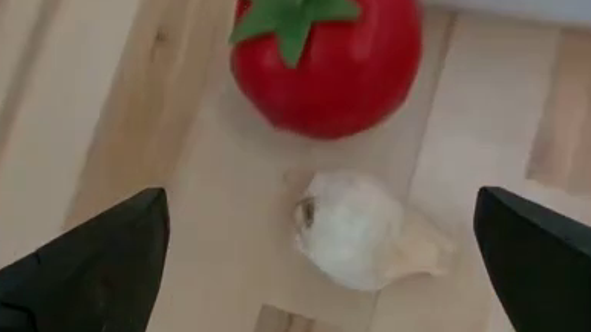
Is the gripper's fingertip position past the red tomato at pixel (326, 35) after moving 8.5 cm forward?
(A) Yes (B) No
A
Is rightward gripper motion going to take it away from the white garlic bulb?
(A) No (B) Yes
A
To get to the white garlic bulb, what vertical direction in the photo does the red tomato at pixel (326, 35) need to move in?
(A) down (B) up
A
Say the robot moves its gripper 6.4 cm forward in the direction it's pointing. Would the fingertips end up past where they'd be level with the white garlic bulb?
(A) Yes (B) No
A
